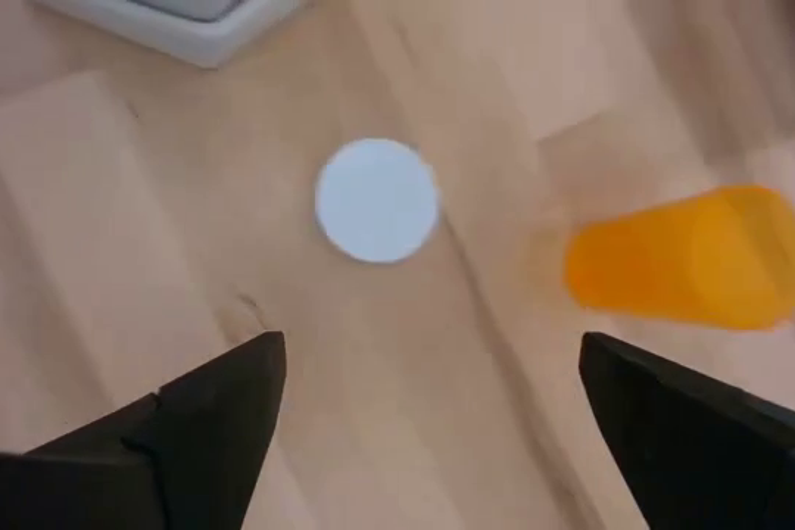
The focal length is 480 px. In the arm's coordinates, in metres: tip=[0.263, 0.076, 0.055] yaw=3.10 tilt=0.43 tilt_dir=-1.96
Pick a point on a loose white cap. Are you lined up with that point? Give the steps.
Loose white cap: at (379, 199)
Going straight down, the gripper lands at: (392, 326)
Gap right in the image ~ -0.006 m
Gap up in the image ~ 0.047 m
Image right, in the arm's axes = (cos(yaw), sin(yaw)) = (cos(3.10), sin(3.10)) = (-0.999, 0.042)
Image up, in the arm's axes = (-sin(yaw), cos(yaw)) = (-0.042, -0.999)
Move = gap right * image right + gap up * image up = -0.006 * (-0.999, 0.042) + 0.047 * (-0.042, -0.999) = (0.004, -0.047) m
Target = tip + move = (0.263, 0.076) + (0.004, -0.047) = (0.267, 0.029) m
Distance to move = sqrt(0.004**2 + (-0.047)**2) = 0.047 m
Lined up (within 0.02 m)? 0.047 >= 0.02, so no
